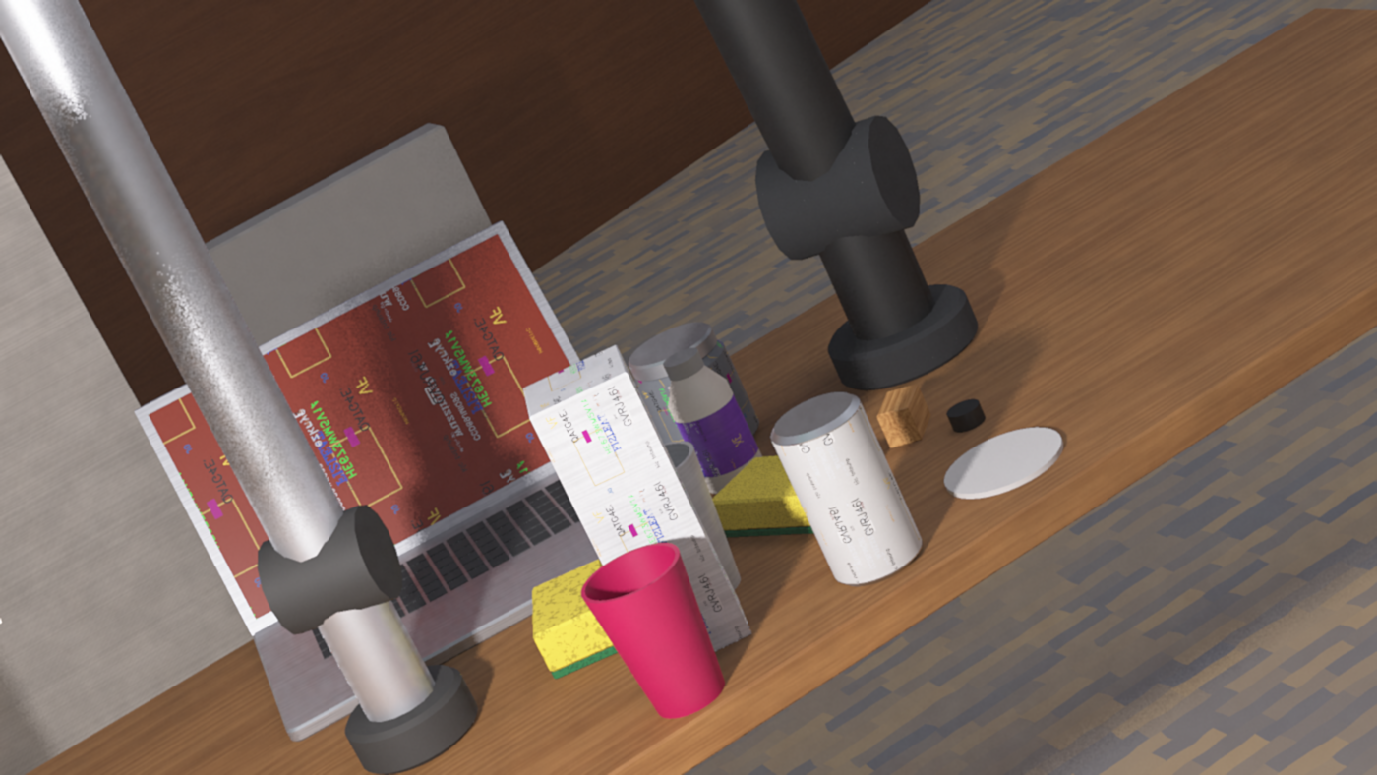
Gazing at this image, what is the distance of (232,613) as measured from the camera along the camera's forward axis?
3771 mm

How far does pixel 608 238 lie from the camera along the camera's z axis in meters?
5.129

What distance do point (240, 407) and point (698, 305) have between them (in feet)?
9.304

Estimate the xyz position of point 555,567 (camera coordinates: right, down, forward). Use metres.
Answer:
(-0.105, 0.142, 1.914)

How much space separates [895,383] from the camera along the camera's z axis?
1983mm

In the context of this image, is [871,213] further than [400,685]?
Yes

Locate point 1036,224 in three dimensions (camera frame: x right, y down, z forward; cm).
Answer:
(31.3, -14.7, 219.5)

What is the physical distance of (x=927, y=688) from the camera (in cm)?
281.4

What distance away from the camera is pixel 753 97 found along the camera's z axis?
1.922 meters

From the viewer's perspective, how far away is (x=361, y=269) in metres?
3.433

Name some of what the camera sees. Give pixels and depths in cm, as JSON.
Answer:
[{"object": "sponge", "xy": [568, 624], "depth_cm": 174.3}, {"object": "bottle", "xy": [709, 418], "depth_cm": 191.5}]

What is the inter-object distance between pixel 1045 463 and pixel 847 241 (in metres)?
0.321

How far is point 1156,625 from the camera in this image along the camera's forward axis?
107.22 inches

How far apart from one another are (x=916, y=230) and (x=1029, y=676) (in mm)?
1688

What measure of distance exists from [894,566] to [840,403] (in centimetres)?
11.8

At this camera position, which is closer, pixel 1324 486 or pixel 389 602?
pixel 389 602

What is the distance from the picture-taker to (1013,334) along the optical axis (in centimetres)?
198.0
